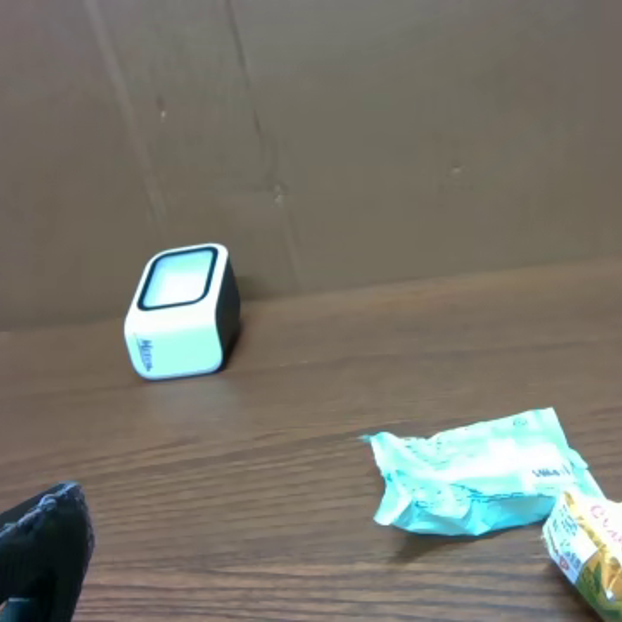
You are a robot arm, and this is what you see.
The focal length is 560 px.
the teal packet near <479, 477> forward separation from the fingertips along the tool axis: 17.7 cm
gripper lateral delta to the teal packet near <479, 477>: 6.8 cm right
